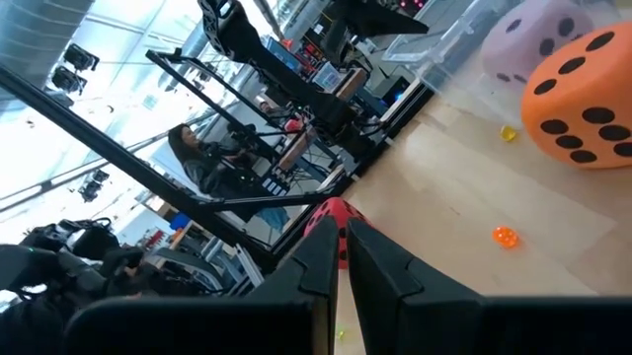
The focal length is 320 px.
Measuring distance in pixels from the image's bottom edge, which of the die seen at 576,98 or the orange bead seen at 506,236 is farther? the die
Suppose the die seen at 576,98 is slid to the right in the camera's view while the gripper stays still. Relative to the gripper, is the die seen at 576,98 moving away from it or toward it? away from it
